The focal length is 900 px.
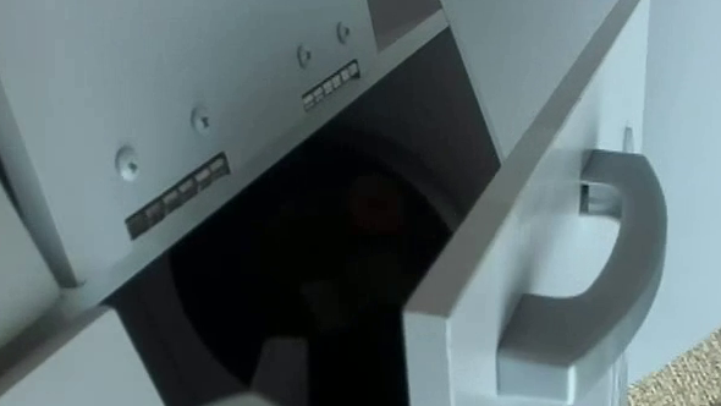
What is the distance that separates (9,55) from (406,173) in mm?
301

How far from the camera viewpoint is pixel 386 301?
500 millimetres

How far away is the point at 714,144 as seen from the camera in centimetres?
49.4

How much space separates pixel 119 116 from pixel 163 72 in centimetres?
2.2

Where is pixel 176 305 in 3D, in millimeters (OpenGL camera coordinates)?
(-104, -58, -509)

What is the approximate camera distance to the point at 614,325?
0.699 ft

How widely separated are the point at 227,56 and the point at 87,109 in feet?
0.202

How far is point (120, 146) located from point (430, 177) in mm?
278

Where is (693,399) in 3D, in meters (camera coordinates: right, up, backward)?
(0.545, -0.322, -1.443)

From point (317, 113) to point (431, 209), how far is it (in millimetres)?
179

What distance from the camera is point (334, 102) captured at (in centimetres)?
31.8

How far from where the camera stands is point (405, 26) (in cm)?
44.6

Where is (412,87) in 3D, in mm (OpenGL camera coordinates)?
(27, 59, -464)

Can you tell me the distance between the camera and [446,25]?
0.451 metres

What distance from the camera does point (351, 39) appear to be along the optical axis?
33.2 cm

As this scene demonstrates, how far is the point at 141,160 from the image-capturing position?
21.8cm

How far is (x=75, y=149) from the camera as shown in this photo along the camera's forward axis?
0.199 m
